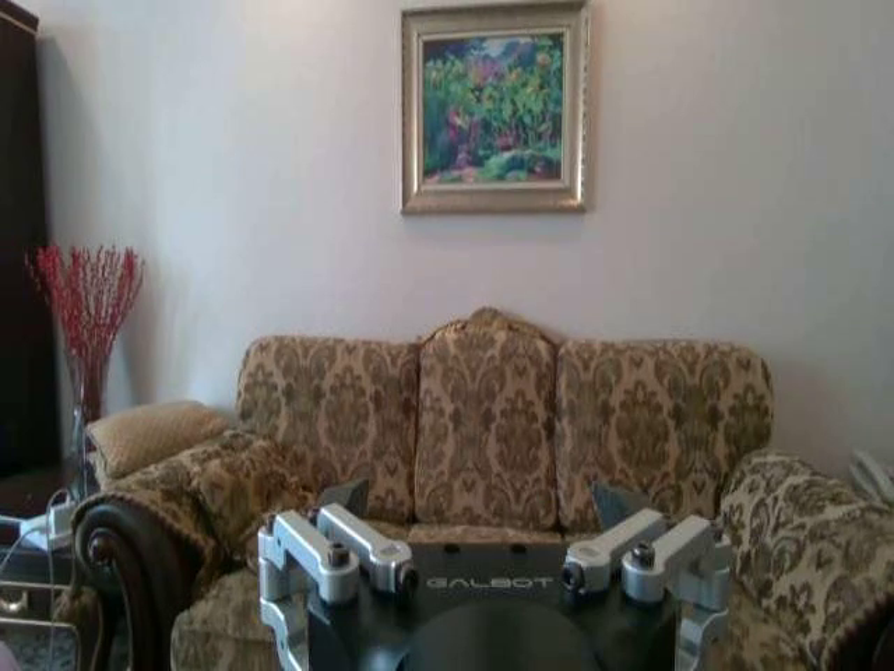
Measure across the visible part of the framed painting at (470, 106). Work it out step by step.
True span ≈ 80.6 cm
Opposite edges: (403, 107), (590, 105)
Apparent span = √((590 - 403)² + (107 - 105)²) = 187 px
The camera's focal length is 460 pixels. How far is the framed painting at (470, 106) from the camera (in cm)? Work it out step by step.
Depth = focal length · true span / apparent span = 460 · 80.6 / 187 = 198.3 cm
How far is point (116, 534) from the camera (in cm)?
125.7
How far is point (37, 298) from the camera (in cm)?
220.6
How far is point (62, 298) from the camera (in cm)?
201.3
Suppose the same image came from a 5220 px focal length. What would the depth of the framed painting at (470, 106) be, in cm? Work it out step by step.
Depth = focal length · true span / apparent span = 5220 · 80.6 / 187 = 2249.9 cm
